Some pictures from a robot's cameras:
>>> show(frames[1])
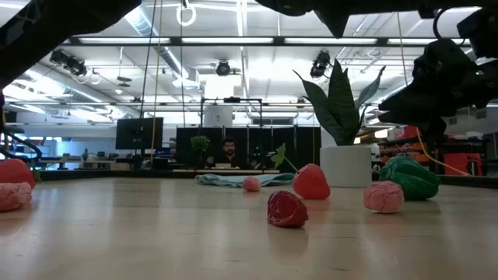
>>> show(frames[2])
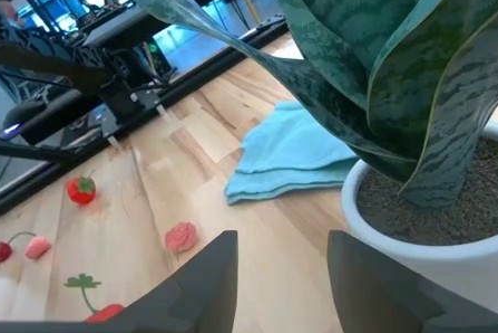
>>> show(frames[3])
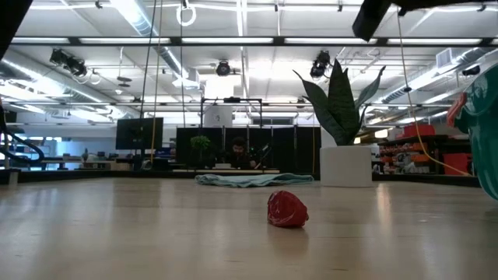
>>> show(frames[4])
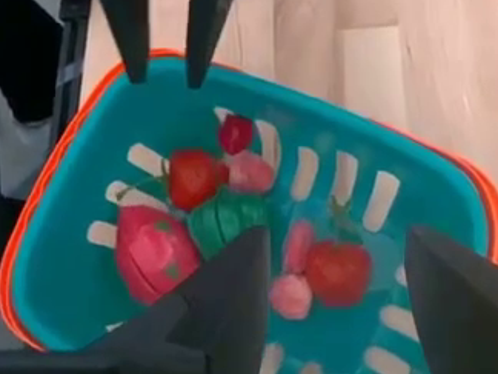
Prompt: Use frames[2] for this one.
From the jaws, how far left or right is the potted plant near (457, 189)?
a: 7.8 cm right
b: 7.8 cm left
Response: a: 7.8 cm right

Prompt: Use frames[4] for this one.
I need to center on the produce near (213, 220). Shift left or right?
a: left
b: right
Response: a: left

